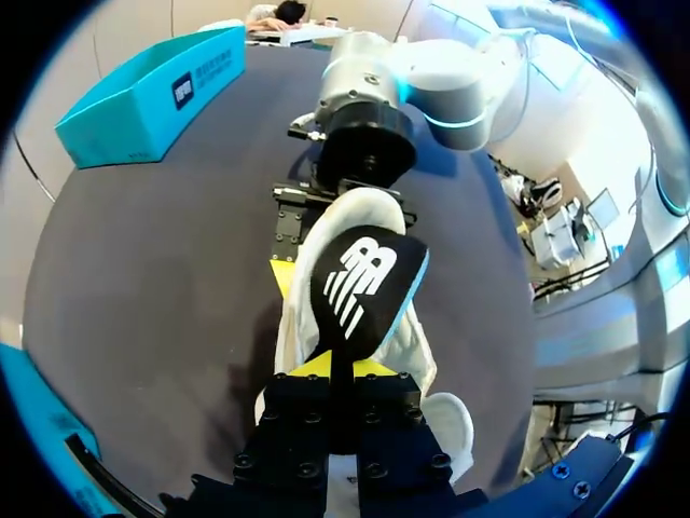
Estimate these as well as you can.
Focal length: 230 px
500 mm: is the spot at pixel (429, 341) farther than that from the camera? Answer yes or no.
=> no
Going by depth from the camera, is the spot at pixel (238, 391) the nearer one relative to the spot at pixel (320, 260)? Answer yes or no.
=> no
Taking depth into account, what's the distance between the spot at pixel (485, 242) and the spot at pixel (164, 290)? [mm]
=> 440 mm
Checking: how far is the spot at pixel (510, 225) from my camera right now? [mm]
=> 354 mm
